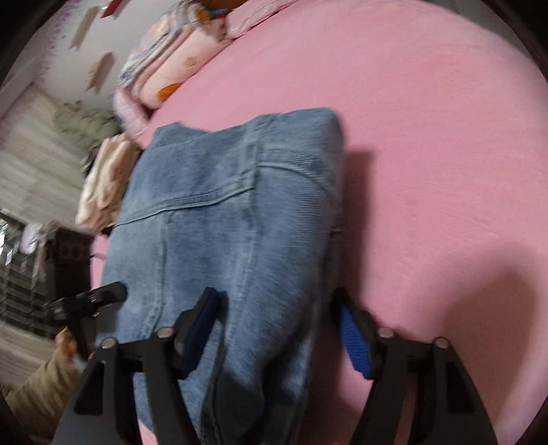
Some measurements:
[request] farther from camera: the spot at pixel 146,138 than the spot at pixel 209,273? Answer yes or no.
[reply] yes
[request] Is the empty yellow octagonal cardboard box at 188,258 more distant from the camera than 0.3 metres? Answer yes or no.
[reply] not in the image
[request] Point to a pillow, then give the depth in m.
[reply] 164,72, 0.749 metres
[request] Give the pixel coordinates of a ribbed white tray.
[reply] no ribbed white tray in view
